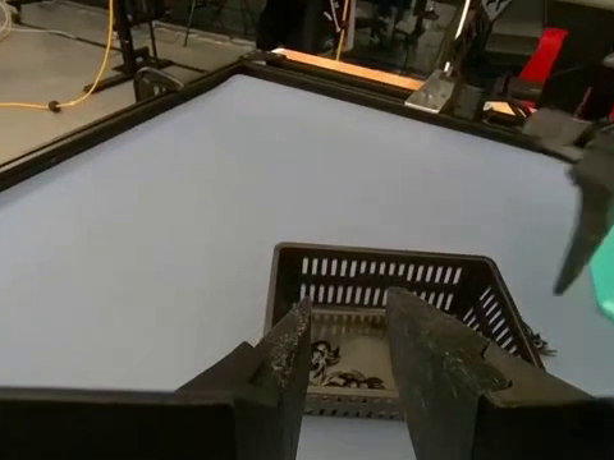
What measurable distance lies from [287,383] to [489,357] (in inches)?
1.32

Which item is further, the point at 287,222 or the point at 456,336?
the point at 287,222

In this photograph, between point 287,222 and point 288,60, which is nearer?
point 287,222

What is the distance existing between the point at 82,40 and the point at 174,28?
878 mm

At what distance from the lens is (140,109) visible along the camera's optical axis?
0.535 m

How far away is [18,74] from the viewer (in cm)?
299.4

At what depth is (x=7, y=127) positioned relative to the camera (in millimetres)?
2390

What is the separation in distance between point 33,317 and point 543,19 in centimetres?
61.3

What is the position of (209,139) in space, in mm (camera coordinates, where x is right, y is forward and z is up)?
(-121, 511, 111)

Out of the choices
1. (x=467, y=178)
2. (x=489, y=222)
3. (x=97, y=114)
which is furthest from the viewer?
(x=97, y=114)

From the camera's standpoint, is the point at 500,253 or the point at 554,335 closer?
the point at 554,335

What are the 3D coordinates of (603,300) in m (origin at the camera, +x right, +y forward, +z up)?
(0.242, 0.339, -0.058)

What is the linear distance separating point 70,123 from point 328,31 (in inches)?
64.30

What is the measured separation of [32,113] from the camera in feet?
8.341

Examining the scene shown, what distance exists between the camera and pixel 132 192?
1.363ft

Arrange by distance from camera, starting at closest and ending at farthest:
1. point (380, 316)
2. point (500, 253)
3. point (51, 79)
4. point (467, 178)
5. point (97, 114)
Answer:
point (380, 316), point (500, 253), point (467, 178), point (97, 114), point (51, 79)

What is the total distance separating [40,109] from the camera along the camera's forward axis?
2.590 meters

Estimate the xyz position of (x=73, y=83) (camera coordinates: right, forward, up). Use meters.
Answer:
(-1.679, 2.936, 1.052)

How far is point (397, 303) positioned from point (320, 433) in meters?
0.181

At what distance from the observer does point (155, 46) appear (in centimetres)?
349.8

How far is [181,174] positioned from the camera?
447 mm

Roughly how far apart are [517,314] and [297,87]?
1.690 ft

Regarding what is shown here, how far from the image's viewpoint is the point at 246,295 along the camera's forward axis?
0.320m
